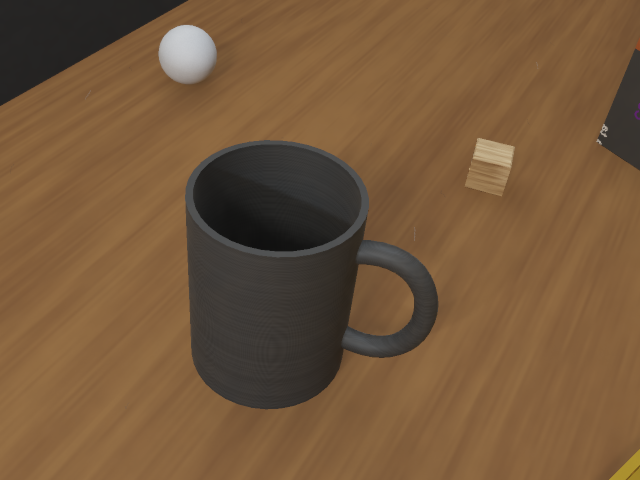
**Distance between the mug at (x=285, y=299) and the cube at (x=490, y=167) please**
21.3 centimeters

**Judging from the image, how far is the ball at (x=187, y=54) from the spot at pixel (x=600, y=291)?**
29.9 centimeters

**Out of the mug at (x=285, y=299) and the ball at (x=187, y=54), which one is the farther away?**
the ball

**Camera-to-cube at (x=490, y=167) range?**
45.0 centimeters

